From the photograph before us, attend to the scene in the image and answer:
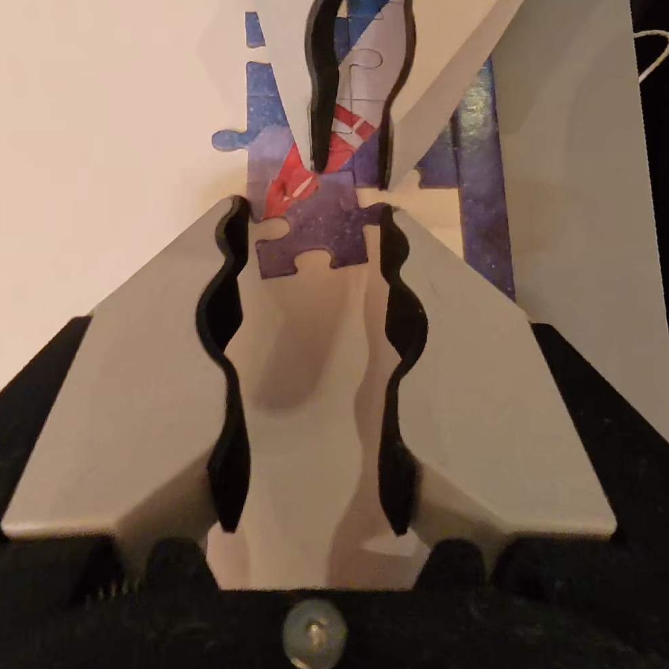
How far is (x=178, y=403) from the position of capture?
8.0cm

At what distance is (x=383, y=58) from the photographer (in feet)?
0.515

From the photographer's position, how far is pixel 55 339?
90mm

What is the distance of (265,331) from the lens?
0.486 feet

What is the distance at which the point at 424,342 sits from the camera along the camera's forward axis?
97mm

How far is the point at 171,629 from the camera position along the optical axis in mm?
54

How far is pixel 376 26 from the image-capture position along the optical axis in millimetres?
157

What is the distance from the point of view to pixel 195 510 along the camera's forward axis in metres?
0.072

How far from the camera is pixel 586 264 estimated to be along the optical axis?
16.5 centimetres

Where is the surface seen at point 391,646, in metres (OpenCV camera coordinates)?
(0.005, 0.028, 0.054)
